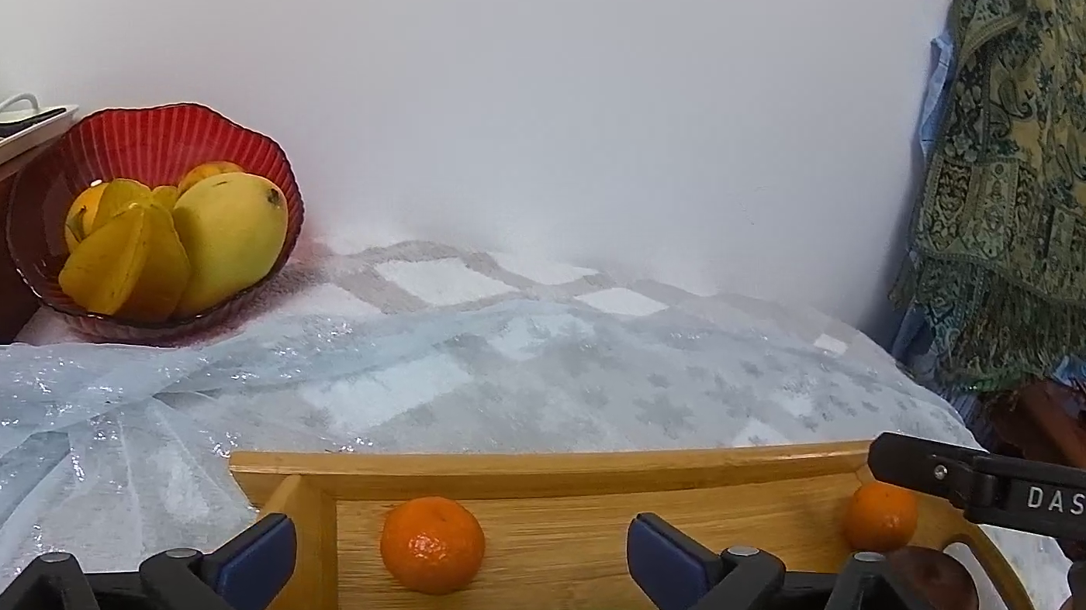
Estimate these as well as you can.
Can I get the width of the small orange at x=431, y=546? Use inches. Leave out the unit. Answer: 1.5
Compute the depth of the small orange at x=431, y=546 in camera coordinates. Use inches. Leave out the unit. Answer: 7.6
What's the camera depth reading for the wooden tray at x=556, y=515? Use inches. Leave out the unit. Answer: 9.6
